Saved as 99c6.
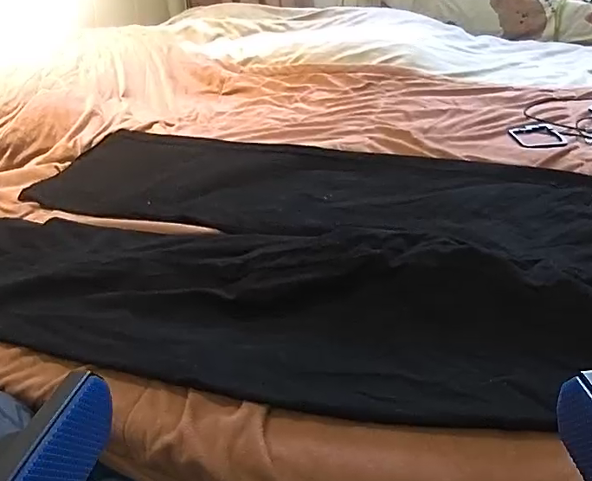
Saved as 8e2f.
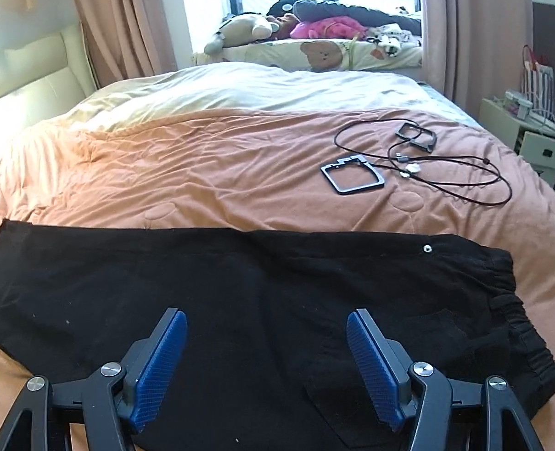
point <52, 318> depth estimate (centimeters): 29.3
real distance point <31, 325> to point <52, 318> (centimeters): 4.4
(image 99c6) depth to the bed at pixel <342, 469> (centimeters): 27.9
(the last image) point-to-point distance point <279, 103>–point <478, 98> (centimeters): 115.6
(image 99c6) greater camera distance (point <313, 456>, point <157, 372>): point <157, 372>
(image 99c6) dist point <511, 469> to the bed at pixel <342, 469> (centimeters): 9.2
